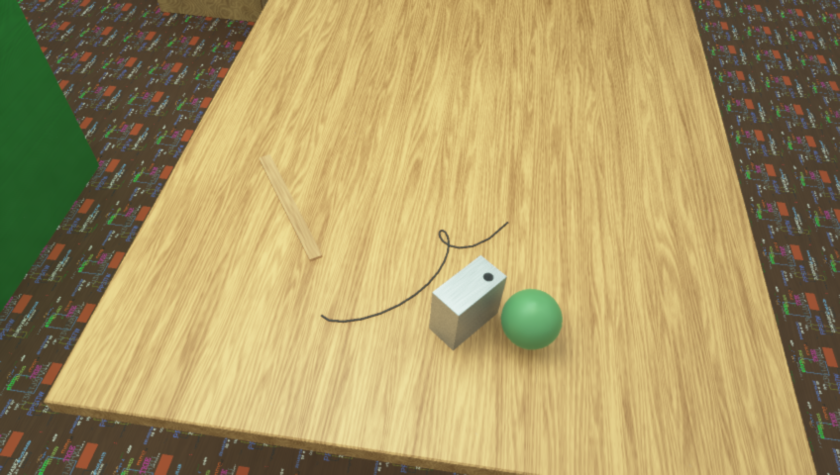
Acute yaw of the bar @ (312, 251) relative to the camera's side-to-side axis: 63°
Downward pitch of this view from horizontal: 51°
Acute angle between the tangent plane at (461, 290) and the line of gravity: 90°
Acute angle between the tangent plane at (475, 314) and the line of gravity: 0°
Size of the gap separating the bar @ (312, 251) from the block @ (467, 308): 0.178m
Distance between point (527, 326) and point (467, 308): 0.074m
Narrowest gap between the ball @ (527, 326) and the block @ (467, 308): 0.009m
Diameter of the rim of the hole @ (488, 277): 0.013m
